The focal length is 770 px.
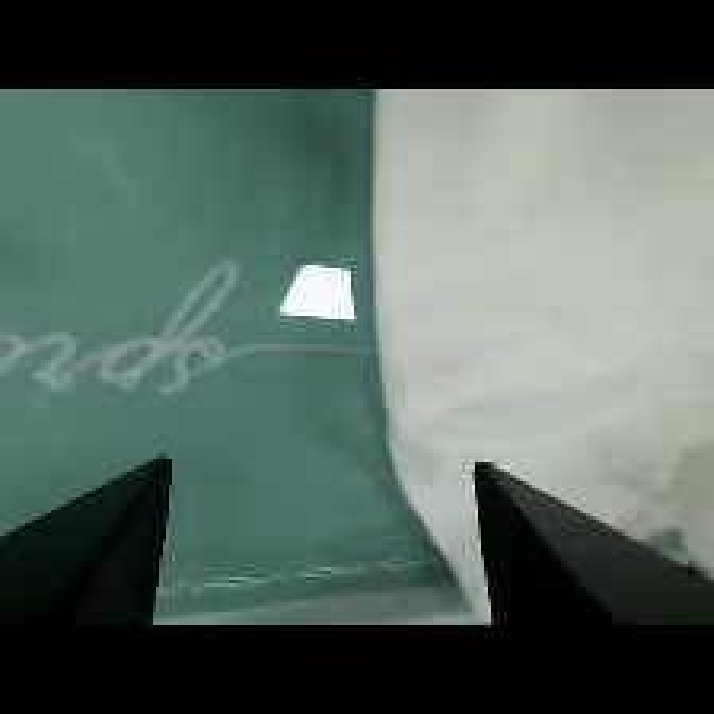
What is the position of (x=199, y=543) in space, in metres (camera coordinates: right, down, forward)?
(-0.048, 0.063, 0.278)

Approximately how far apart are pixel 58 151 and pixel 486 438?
182mm

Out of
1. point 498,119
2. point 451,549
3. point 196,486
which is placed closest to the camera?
point 498,119

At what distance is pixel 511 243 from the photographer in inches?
8.74

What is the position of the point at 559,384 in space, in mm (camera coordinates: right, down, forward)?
(81, 5, 275)

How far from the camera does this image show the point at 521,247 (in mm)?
224

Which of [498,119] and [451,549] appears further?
[451,549]

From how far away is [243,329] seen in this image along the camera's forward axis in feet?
0.703

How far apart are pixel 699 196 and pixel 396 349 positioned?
10.1 centimetres

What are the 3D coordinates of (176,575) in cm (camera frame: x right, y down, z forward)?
(-5.9, 7.8, 28.8)

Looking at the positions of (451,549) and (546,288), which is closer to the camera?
(546,288)

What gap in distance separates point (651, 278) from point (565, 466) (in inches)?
3.77

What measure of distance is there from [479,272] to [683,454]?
6.82 inches

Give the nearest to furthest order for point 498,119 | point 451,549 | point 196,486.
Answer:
point 498,119 → point 196,486 → point 451,549

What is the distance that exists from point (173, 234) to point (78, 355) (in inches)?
1.73

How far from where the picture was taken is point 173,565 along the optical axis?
0.283 metres

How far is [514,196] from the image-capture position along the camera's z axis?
0.210 metres

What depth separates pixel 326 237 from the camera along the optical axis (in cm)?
20.1

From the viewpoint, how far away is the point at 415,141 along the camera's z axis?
18.8cm

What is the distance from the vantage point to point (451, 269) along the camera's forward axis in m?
0.222

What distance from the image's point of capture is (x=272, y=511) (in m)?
0.278

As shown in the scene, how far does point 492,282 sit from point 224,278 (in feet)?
0.269
